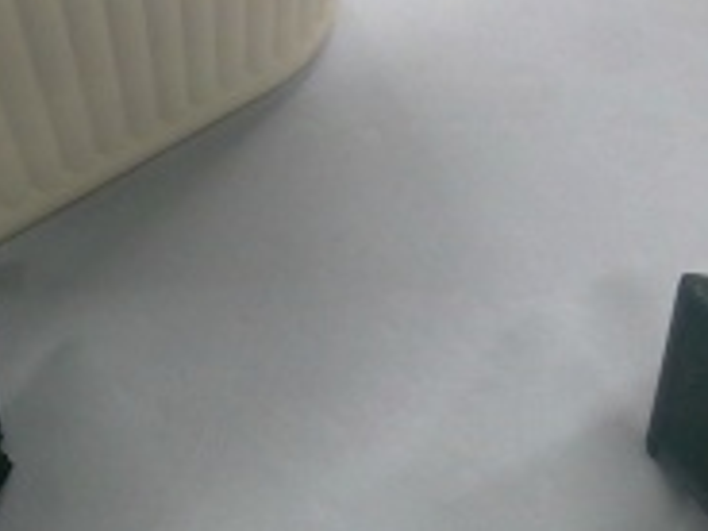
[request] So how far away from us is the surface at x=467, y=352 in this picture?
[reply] 0.112 m
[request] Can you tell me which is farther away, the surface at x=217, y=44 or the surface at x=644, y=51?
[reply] The surface at x=644, y=51
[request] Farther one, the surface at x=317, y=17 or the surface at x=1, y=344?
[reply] The surface at x=317, y=17
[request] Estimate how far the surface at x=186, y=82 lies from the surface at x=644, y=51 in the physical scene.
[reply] 0.076 m
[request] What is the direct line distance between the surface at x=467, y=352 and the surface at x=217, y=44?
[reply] 0.053 m
